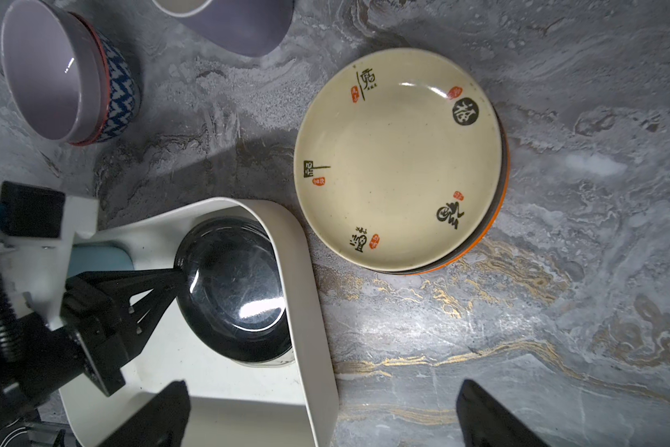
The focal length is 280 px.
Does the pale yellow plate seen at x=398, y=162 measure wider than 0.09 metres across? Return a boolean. true
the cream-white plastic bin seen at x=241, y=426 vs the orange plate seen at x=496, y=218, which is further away The cream-white plastic bin lies farther out.
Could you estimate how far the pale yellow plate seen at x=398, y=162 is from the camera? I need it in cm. Approximately 22.4 centimetres.
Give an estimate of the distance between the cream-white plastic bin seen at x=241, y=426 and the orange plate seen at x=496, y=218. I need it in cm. The distance is about 34.1 centimetres.
